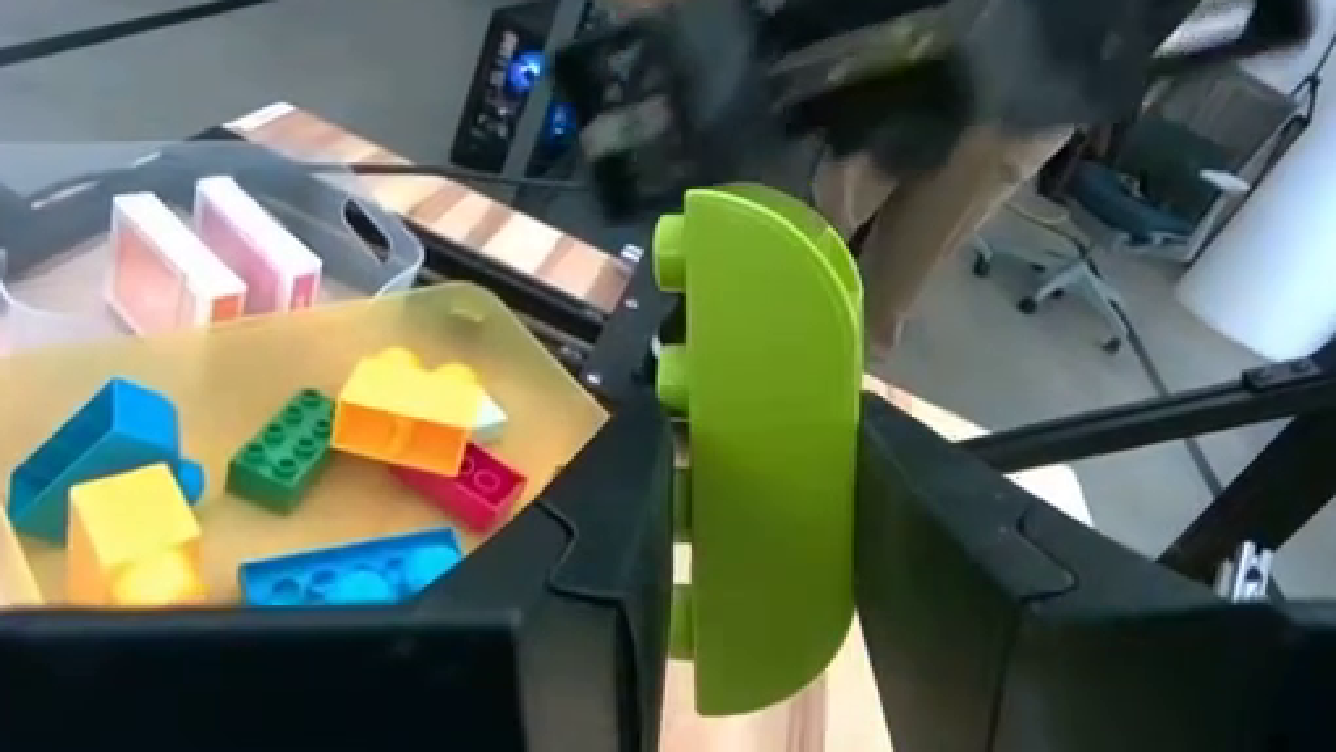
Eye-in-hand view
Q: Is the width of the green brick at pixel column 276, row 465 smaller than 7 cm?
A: yes
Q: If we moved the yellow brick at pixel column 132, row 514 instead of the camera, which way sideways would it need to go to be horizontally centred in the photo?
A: right
